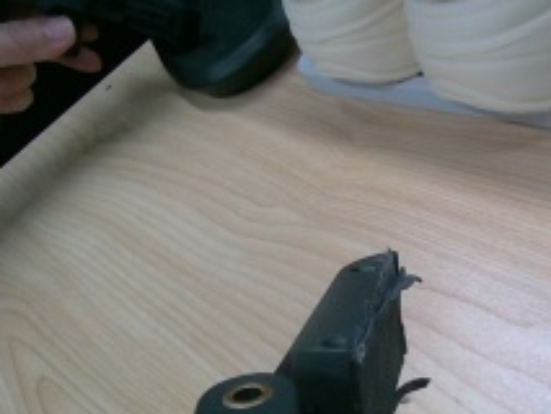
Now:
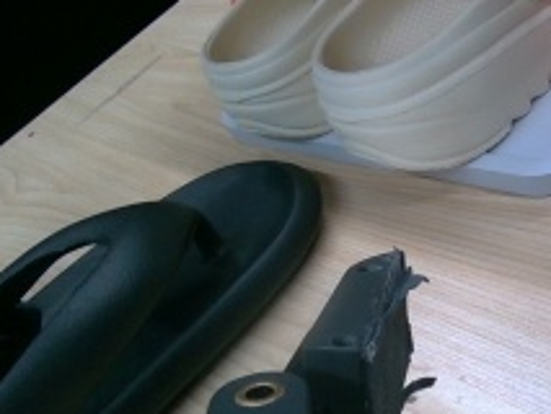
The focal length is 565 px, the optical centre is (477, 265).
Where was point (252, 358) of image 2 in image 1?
hidden
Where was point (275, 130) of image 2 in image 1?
[357, 74]
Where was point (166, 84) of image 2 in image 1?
hidden
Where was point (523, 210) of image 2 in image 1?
out of view
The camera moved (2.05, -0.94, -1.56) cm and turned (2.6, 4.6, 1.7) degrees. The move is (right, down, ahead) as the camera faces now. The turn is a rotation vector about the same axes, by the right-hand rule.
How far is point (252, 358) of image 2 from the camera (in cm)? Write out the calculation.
In image 1: hidden, so can't triangulate
Depth by eye ≈ 23.4 cm
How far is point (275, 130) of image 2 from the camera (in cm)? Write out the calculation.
In image 1: (357, 74)
Lens distortion: small
Without the rotation = (357, 74) rotated by (-2.6, -4.6, -1.7) degrees = (305, 103)
Disparity in x = 305 - 275 = 30 px
Pixels from centre = 305 - 477 = -172 px
Depth = (focal length * move right - pixels from centre * move ahead) / disparity = (565 * 2.05 - (-172) * (-1.56)) / 30 = (1158.25 - 268.32) / 30 = 889.93 / 30 = 29.7 cm
